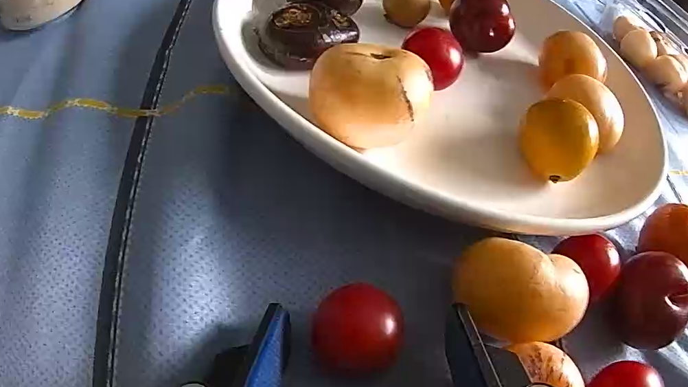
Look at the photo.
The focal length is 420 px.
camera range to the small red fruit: 111mm
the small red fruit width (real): 26mm
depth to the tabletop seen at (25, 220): 119mm
